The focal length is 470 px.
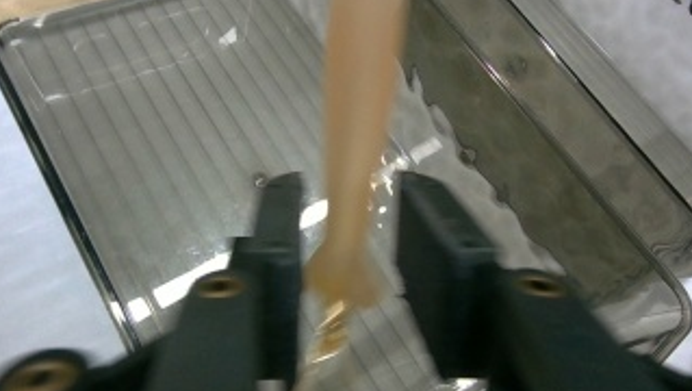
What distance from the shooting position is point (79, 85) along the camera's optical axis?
0.682 ft

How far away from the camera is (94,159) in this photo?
0.196 meters

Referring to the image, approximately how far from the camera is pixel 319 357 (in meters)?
0.186

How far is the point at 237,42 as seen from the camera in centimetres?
24.5

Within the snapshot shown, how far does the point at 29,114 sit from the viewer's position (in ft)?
0.638

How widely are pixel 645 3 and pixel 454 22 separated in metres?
0.187

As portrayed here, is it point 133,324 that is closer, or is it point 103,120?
point 133,324

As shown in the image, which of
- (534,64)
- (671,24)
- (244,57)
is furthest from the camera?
(671,24)

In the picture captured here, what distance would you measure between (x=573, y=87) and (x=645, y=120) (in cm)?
15.6

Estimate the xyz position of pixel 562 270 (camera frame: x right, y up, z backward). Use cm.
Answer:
(8.5, -3.0, -19.4)

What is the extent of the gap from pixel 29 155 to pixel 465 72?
185mm

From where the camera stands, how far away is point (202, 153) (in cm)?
21.3

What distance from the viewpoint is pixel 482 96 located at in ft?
0.621

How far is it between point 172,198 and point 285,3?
0.447ft

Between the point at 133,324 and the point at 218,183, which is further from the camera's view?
the point at 218,183

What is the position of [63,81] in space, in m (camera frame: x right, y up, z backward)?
(-0.131, 0.053, -0.206)

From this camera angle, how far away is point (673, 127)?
31.3 centimetres
